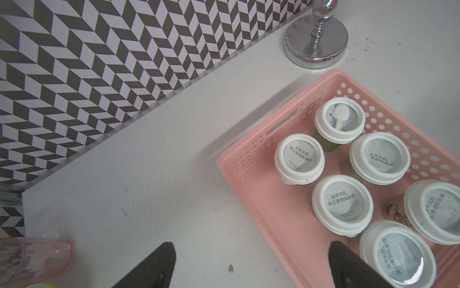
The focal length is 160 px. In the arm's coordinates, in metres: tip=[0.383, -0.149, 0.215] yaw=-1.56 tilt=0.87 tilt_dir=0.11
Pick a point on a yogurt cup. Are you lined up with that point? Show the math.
Yogurt cup: at (299, 155)
Spot straight below the gripper: (255, 231)
Error right in the image ~ 0.073 m
Error up in the image ~ 0.099 m
Image right, in the arm's axes = (cos(yaw), sin(yaw)) = (cos(-1.56), sin(-1.56)) = (0.011, -1.000)
Image up, in the arm's axes = (-sin(yaw), cos(yaw)) = (1.000, 0.011)
Move = error right * image right + error up * image up = 0.073 * (0.011, -1.000) + 0.099 * (1.000, 0.011) = (0.100, -0.072) m
New position = tip + move = (0.383, -0.149) + (0.100, -0.072) = (0.483, -0.221) m
Distance to move = sqrt(0.100**2 + (-0.072)**2) = 0.123 m
Lined up (within 0.02 m)? 0.123 >= 0.02, so no
